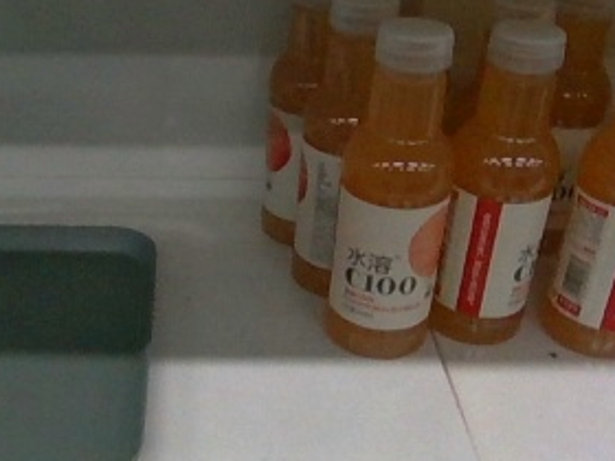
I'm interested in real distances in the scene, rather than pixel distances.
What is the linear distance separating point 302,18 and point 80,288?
0.751ft

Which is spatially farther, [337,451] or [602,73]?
[602,73]

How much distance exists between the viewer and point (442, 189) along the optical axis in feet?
1.625

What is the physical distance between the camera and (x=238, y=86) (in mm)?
637

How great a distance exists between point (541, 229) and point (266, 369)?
7.10 inches

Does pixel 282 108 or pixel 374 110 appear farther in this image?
pixel 282 108

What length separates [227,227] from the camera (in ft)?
2.127

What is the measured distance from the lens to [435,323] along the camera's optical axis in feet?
1.844

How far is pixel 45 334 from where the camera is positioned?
1.705 ft

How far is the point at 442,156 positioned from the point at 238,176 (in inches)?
8.58

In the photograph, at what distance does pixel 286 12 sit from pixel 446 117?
0.518 feet

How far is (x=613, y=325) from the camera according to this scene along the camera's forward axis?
1.809ft

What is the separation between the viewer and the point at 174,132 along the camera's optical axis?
0.648 meters

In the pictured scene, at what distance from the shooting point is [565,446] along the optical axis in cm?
49.5

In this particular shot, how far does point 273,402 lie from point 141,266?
150mm

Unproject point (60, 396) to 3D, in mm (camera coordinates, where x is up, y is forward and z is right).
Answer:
(-91, 471, -136)

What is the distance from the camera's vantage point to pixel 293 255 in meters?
0.600

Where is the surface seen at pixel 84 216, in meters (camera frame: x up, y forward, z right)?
(0.011, 0.646, -0.168)

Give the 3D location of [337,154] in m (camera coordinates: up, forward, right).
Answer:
(0.046, 0.535, 0.017)

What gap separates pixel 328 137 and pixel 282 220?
3.98 inches
